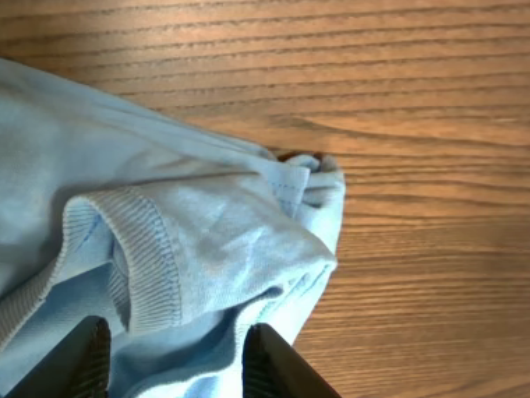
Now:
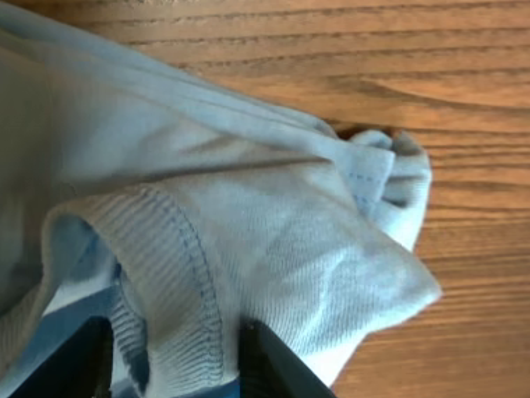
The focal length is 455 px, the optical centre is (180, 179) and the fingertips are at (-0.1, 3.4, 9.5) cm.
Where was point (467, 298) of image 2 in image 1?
[400, 292]
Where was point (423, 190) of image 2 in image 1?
[336, 196]
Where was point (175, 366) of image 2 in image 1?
[148, 308]
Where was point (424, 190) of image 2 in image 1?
[338, 197]
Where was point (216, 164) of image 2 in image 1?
[178, 175]
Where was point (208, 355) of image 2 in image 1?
[171, 300]
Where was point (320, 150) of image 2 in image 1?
[255, 167]
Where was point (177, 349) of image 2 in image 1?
[149, 297]
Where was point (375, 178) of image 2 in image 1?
[296, 186]
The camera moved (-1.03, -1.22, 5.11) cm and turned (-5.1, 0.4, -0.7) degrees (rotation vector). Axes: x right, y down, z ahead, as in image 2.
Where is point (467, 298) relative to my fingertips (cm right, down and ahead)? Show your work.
In image 1: (400, 292)
Lens distortion: small
Corrected for the turn = (400, 292) rotated by (5.1, -0.4, 0.7) degrees = (391, 252)
Disparity in x = 391 − 467 = -76 px
Pixels from centre = 391 − 180 = 211 px
Depth = (focal length × move right − pixels from centre × move ahead) ÷ disparity = (455 × (-1.03) − 211 × 5.11) ÷ (-76) = (-468.65 − 1078.21) ÷ (-76) = -1546.86 ÷ (-76) = 20.4 cm
Right of the camera ≈ 13.1 cm
Down from the camera ≈ 5.4 cm
From the fingertips = (right, down, depth) − fingertips = (13.1, 5.4, 20.4) − (-0.1, 3.4, 9.5) = (13.2, 2.0, 10.9) cm
If I closed now, would that point be between the fingertips? no
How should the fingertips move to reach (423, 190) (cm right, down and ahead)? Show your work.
In image 1: (336, 196)
Lens distortion: small
Corrected for the turn = (336, 196) rotated by (5.1, -0.4, 0.7) degrees = (333, 157)
Disparity in x = 333 − 423 = -90 px
Pixels from centre = 333 − 180 = 153 px
Depth = (focal length × move right − pixels from centre × move ahead) ÷ disparity = (455 × (-1.03) − 153 × 5.11) ÷ (-90) = (-468.65 − 781.83) ÷ (-90) = -1250.48 ÷ (-90) = 13.9 cm
Right of the camera = (x − centre x) × depth ÷ focal length = (423 − 180) × 13.9 ÷ 455 = 7.4 cm
Down from the camera = (y − centre y) × depth ÷ focal length = (190 − 179) × 13.9 ÷ 455 = 0.3 cm
From the fingertips = (right, down, depth) − fingertips = (7.4, 0.3, 13.9) − (-0.1, 3.4, 9.5) = (7.5, -3.1, 4.4) cm
If I closed now, would that point be between the fingertips? no
